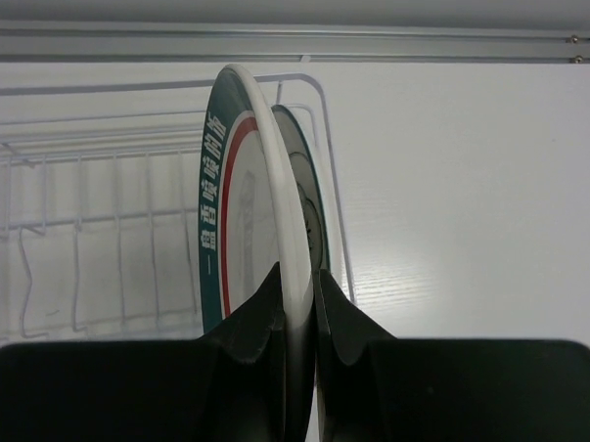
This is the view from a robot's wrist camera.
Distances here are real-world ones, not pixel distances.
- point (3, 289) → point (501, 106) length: 0.571 m
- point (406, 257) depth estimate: 0.410 m
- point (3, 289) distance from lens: 0.359 m
